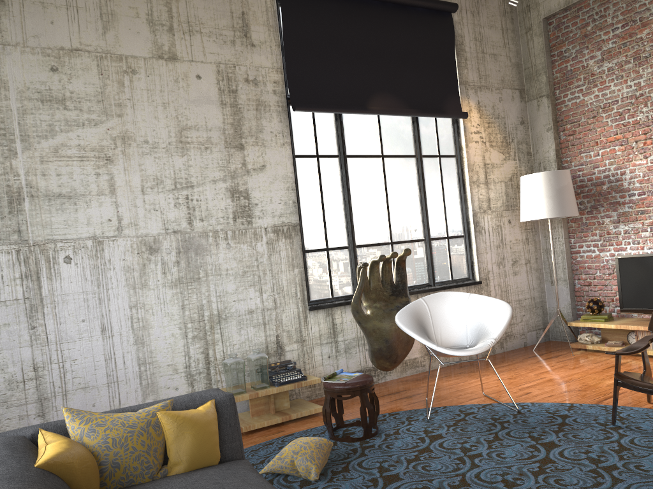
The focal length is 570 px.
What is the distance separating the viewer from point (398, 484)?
3.58 meters

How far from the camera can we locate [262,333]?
5.72 metres

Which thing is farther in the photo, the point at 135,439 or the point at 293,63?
the point at 293,63

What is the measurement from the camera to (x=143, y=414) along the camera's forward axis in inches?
104

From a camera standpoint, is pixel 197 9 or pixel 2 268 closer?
pixel 2 268

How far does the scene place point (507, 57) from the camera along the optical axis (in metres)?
7.71

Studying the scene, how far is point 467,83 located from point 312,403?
14.9 ft

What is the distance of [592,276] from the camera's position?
7363 mm

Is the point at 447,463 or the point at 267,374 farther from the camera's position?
the point at 267,374

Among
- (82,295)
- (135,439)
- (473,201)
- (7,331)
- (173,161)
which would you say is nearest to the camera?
(135,439)

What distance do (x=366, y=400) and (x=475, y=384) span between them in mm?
1879

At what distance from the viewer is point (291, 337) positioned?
19.3 feet

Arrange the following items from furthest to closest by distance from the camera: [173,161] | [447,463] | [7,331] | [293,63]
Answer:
[293,63], [173,161], [7,331], [447,463]

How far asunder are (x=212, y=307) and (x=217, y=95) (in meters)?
2.09

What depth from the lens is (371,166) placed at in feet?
21.7

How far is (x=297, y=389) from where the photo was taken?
232 inches

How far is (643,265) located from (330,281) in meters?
3.58

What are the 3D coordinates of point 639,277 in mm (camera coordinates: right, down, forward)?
(3593, 167, 6479)

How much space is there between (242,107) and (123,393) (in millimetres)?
2979

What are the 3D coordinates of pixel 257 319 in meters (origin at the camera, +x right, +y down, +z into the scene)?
(-0.69, 0.58, 5.70)

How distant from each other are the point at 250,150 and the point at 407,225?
7.17 ft

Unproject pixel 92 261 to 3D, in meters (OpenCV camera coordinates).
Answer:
(-2.04, -0.01, 4.94)

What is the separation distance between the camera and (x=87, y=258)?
492 centimetres
